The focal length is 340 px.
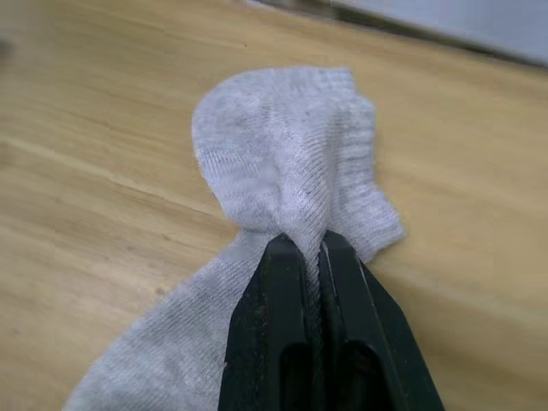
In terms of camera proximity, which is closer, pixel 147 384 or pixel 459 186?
pixel 147 384

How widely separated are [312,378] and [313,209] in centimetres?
4.1

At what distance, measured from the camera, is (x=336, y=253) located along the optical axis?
7.9cm

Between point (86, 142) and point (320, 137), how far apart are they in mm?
92

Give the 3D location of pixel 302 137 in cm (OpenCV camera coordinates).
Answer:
(0.8, -1.9, 9.6)

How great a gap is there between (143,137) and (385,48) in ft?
0.37

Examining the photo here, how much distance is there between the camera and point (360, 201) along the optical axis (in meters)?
0.10

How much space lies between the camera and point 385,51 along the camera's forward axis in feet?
0.49

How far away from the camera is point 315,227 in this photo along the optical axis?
0.284 ft

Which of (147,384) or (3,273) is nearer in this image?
(147,384)

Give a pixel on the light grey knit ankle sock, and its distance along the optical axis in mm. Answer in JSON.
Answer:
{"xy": [282, 163], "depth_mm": 96}

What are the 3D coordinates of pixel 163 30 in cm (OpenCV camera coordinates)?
(-5.0, -7.8, 14.8)

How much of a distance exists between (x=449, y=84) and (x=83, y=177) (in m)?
0.15

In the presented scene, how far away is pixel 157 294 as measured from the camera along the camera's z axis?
0.11 meters

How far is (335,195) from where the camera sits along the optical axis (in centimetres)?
10.1

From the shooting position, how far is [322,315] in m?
0.07

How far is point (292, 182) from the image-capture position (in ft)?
0.30

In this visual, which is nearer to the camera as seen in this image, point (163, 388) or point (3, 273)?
point (163, 388)
